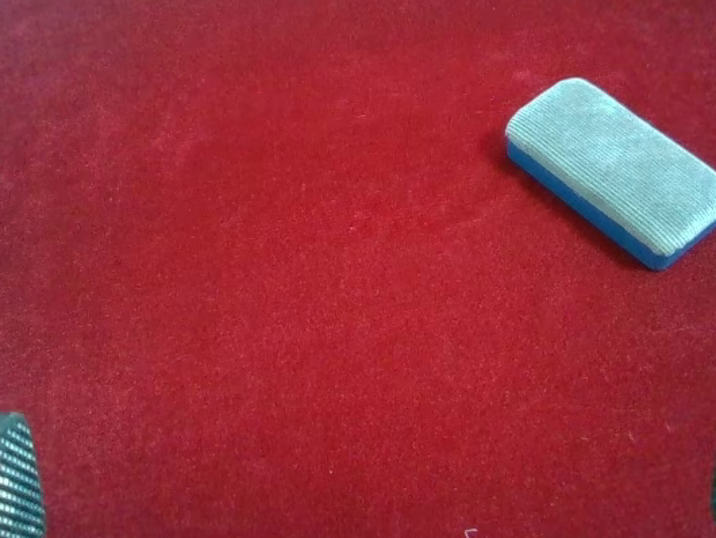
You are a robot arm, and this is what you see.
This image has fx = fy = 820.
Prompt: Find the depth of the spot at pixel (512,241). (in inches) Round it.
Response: Close to 17 in.

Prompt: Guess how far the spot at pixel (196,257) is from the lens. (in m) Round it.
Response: Estimated at 0.44 m.

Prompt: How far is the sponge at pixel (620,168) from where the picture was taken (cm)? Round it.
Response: The camera is 41 cm from the sponge at pixel (620,168).

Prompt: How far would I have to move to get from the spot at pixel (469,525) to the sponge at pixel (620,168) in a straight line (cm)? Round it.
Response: Estimated: 19 cm.

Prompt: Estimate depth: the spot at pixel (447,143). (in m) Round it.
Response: About 0.47 m.

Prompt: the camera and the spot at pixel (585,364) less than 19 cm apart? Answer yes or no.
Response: No.

